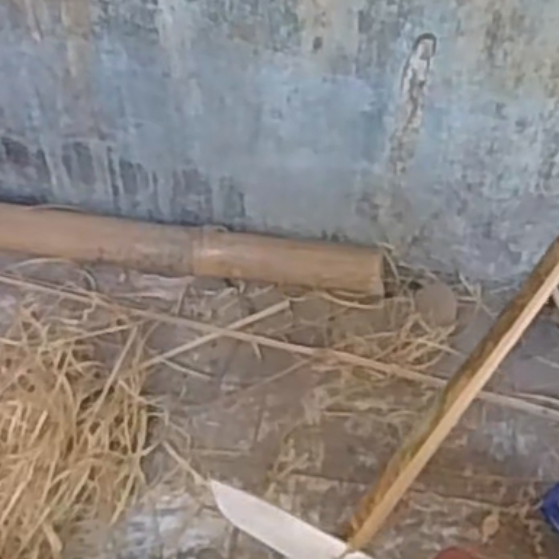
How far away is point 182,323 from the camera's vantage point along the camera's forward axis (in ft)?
3.828

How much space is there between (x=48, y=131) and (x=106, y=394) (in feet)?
1.141

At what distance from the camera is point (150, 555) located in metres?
1.005

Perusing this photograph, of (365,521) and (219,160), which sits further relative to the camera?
(219,160)

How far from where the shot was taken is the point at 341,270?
1135 mm

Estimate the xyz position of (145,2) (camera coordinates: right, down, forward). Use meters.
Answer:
(-0.141, -0.295, 0.922)

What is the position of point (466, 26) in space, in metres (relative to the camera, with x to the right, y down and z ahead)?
(0.191, -0.257, 0.868)

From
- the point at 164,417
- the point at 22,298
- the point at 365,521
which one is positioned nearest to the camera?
the point at 365,521

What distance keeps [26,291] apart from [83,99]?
0.287 m

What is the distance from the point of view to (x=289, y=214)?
1.175 meters

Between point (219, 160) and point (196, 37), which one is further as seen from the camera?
point (219, 160)

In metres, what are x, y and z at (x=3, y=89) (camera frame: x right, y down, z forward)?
(-0.335, -0.234, 1.081)

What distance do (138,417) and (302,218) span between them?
0.331 m

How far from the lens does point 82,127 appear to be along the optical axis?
111.3 cm

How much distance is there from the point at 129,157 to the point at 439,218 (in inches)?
15.90

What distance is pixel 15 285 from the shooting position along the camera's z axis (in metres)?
1.211

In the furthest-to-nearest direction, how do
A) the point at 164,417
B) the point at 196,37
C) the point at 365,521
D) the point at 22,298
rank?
1. the point at 22,298
2. the point at 164,417
3. the point at 196,37
4. the point at 365,521

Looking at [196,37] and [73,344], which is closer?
[196,37]

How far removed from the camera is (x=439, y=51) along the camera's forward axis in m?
0.901

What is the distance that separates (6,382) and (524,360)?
24.95 inches

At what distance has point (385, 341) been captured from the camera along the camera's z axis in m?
1.139

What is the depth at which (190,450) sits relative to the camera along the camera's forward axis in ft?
3.480

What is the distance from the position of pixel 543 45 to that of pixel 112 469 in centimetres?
64.3
